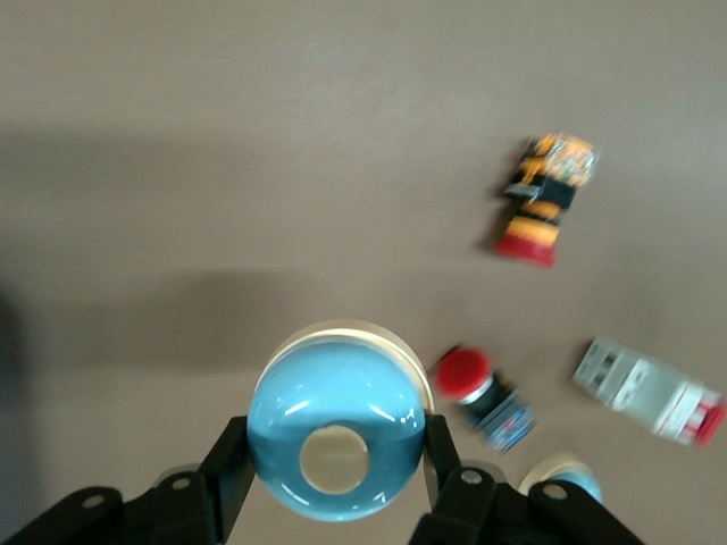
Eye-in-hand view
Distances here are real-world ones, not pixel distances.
How far apart, point to point, are the point at (107, 325) and the point at (166, 458)? Tell me briefly.

Looks like 9.4 centimetres.

So how far is the point at (284, 93) from the point at (308, 281)? Tell me briefly.

I get 10.5 centimetres.

How far back from the lens is the point at (626, 187)? Tell me briefly.

Somewhere near 30.9 centimetres.

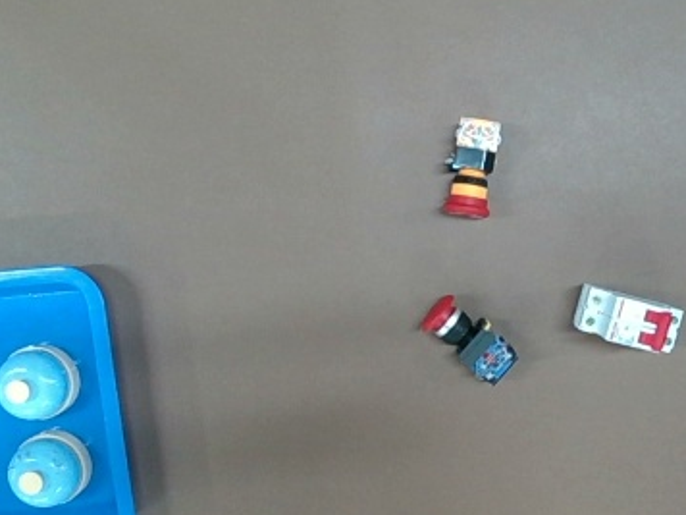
How far apart, point to point, are the point at (417, 425) and the point at (525, 263)? Tell me briefly.

Looks like 16.8 centimetres.

So how far is the point at (679, 159) from the point at (438, 228)? Tell me briefly.

I get 20.8 centimetres.

How far back from the lens is the point at (513, 413)? Tell me briefly.

Somewhere near 62.8 centimetres.

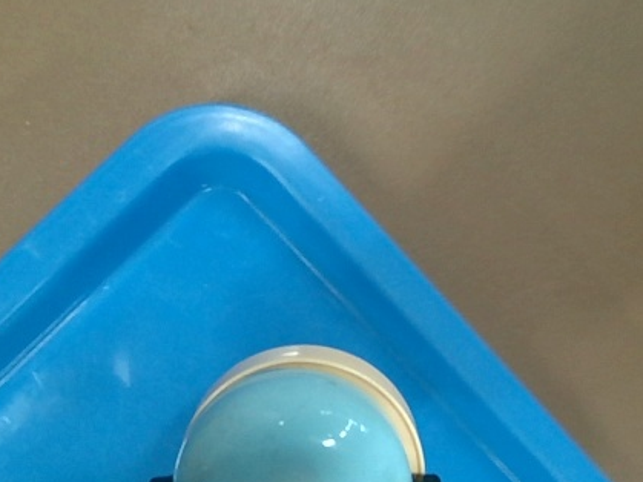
How far apart, point to point, are the point at (206, 169) and the point at (582, 310)? Tell me briefly.

Looks like 15.9 centimetres.

So how far is the point at (60, 413) from the point at (169, 201)? Tell me briefly.

I get 8.4 centimetres.

How far back from the lens is the point at (206, 169)? Tell me briefly.

Somewhere near 19.4 centimetres.

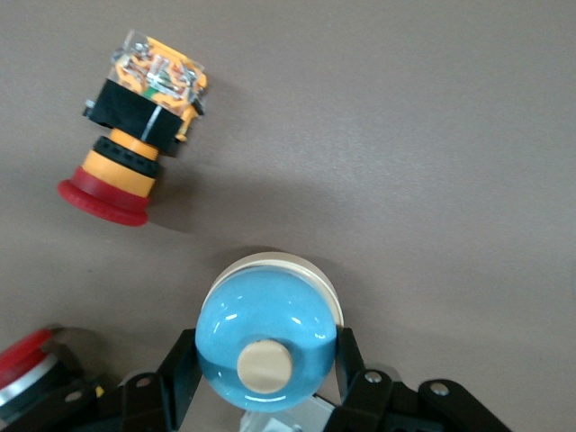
How far apart, point to point, are the point at (97, 243) and the point at (249, 37)? Tell me briefly.

Looks like 12.7 centimetres.

So how far is the point at (556, 54) from the point at (167, 232)? Tell me briefly.

I get 21.6 centimetres.

How far back from the lens is the point at (249, 37)? Tell me briefly.

Somewhere near 16.8 centimetres.

